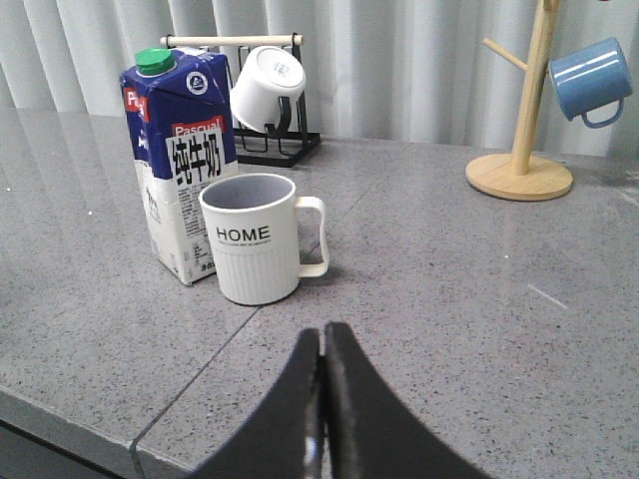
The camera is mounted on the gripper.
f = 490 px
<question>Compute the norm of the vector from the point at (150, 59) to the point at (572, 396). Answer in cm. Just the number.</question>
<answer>40</answer>
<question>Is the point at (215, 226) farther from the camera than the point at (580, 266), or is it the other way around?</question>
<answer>point at (580, 266)</answer>
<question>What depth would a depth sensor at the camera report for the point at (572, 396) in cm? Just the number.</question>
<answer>33</answer>
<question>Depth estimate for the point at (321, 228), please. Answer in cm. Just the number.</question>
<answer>43</answer>
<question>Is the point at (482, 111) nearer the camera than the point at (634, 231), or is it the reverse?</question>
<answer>point at (634, 231)</answer>
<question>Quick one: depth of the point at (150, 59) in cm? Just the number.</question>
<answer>40</answer>
